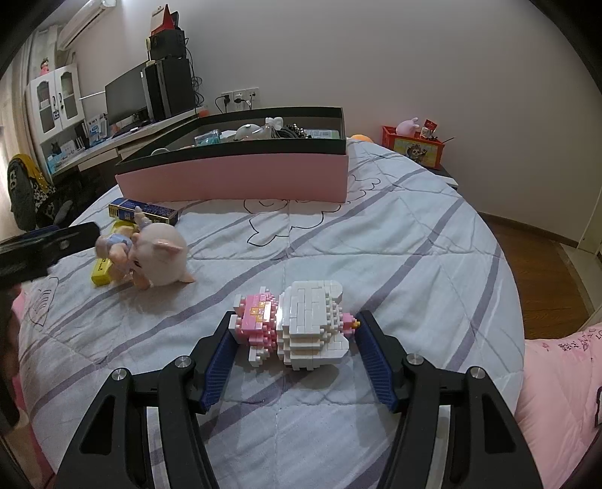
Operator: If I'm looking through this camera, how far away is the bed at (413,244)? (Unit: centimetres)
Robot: 15 centimetres
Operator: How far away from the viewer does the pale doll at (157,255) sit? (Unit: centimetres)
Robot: 12 centimetres
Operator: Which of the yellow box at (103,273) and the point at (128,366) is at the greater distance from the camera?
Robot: The yellow box at (103,273)
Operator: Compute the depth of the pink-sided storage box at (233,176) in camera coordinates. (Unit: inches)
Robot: 8 inches
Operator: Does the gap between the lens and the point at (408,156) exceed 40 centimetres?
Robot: Yes
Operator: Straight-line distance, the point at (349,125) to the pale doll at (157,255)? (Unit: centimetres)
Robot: 135 centimetres
